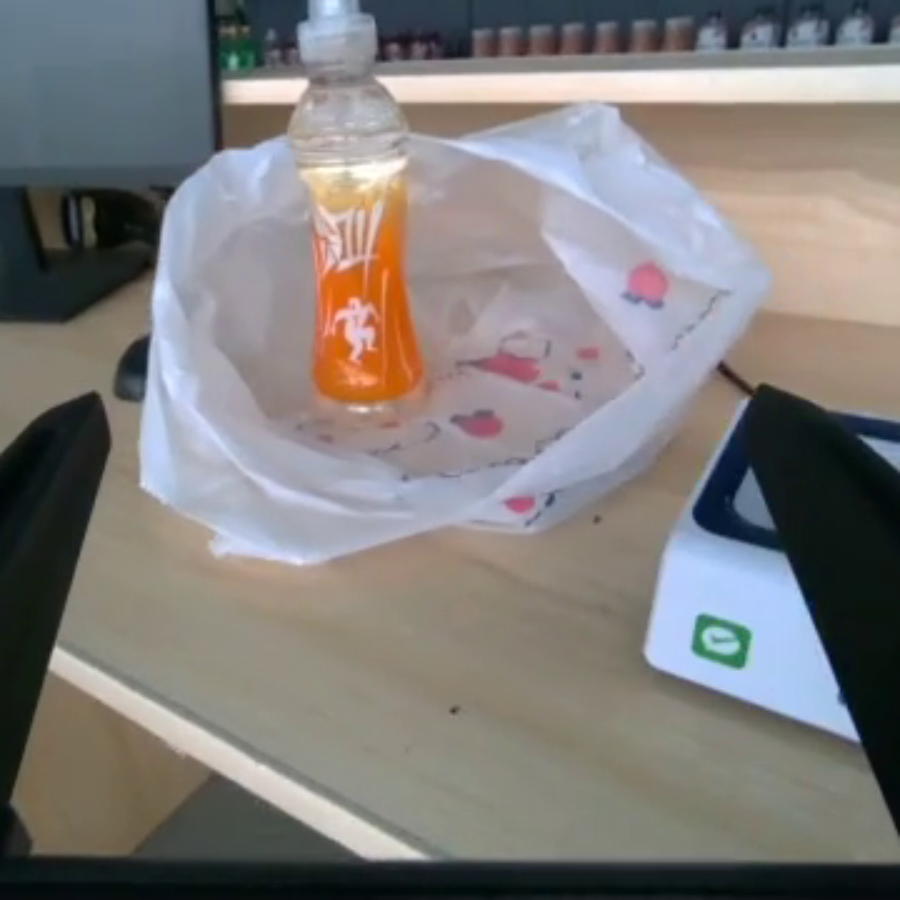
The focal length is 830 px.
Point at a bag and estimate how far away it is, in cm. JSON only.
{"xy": [588, 283], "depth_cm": 51.7}
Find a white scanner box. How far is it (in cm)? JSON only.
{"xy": [733, 638], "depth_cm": 28.7}
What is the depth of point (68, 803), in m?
1.22
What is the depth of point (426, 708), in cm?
31.6
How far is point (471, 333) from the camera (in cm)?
62.0
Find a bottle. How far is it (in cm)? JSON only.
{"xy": [351, 126], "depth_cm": 43.7}
